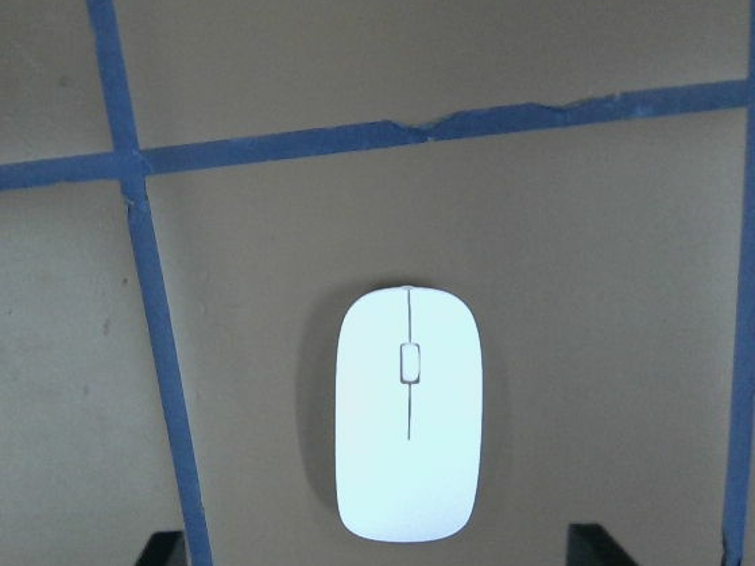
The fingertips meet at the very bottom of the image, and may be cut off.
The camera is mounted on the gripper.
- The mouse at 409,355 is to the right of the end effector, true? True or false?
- True.
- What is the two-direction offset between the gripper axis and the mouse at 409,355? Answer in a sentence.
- Aligning the claw with the mouse at 409,355 in the gripper frame takes 0.019 m right and 0.036 m up.
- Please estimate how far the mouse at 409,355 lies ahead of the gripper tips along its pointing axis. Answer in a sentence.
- The forward offset of the mouse at 409,355 from the gripper's fingertips along the gripper's axis is 0.083 m.
